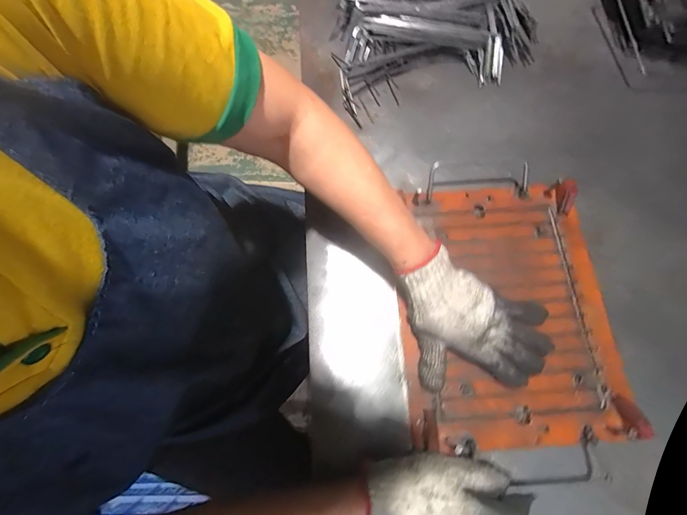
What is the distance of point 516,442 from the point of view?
0.351 metres

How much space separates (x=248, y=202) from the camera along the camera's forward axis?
52.2cm

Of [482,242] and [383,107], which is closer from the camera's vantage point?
[482,242]

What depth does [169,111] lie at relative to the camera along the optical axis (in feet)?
0.682

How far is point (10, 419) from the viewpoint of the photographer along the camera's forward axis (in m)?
0.158

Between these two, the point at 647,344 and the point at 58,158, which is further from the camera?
the point at 647,344

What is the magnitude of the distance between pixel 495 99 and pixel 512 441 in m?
0.472

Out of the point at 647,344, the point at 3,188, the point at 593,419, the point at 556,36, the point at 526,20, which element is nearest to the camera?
the point at 3,188

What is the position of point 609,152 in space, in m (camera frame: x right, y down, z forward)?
(0.376, -0.149, 0.462)

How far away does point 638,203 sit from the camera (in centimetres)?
45.4

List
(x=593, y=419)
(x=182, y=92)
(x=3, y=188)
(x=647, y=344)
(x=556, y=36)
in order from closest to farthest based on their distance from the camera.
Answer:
(x=3, y=188) → (x=182, y=92) → (x=593, y=419) → (x=647, y=344) → (x=556, y=36)

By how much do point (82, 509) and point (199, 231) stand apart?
0.613 feet

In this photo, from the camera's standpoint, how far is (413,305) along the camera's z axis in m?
0.346

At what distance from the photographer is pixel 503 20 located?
501 millimetres

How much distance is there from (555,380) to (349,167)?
0.329 m

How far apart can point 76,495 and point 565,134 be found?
25.29 inches

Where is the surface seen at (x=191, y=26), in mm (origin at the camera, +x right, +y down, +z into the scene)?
(-92, -140, 198)

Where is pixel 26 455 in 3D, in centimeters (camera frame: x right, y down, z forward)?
(-16.2, 10.1, 16.7)

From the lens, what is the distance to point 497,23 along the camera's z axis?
506 mm

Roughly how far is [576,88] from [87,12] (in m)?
0.620

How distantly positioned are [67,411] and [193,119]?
0.621ft

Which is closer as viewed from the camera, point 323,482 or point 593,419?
point 323,482

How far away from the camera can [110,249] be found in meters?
0.188
